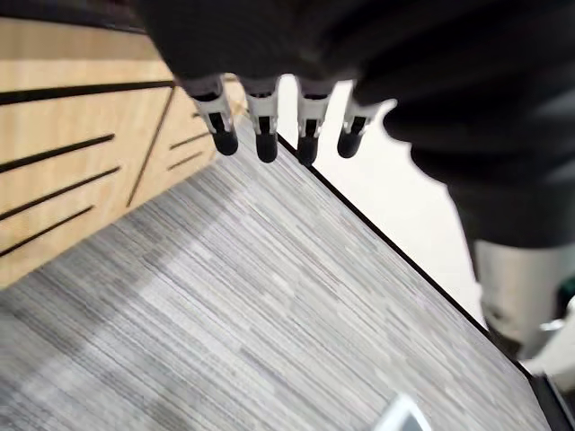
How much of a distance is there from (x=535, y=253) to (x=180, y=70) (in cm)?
12.8

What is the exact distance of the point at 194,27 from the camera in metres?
0.048

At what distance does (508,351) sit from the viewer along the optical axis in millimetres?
161

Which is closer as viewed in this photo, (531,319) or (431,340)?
(531,319)

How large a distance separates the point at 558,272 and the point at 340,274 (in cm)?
98.3

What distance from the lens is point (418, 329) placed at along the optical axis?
122.6 cm

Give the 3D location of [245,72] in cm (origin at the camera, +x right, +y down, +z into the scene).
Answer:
(-1.1, -3.4, 6.0)

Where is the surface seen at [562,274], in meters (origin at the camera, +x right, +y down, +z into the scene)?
(0.104, 0.020, 0.105)

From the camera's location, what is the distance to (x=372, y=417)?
2.543ft

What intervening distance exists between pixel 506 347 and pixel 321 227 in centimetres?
103.5

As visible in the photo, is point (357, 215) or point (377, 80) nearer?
point (377, 80)

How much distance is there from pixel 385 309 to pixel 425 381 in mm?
280

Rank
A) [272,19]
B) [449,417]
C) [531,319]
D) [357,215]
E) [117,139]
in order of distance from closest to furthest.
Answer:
[272,19]
[531,319]
[117,139]
[449,417]
[357,215]

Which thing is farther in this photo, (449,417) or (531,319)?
(449,417)

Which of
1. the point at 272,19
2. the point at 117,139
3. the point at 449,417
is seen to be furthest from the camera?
the point at 449,417

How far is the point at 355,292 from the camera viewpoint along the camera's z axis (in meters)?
1.056

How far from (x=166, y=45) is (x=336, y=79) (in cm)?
3.5

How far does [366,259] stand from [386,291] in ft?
0.548

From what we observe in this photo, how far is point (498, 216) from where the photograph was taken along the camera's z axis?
6.4 cm

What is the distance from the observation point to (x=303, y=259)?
966mm

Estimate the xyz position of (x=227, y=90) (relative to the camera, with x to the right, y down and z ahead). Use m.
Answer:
(-0.140, -0.278, 0.566)

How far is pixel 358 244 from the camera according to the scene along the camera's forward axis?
1.351m

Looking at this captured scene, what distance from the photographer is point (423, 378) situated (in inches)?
39.80
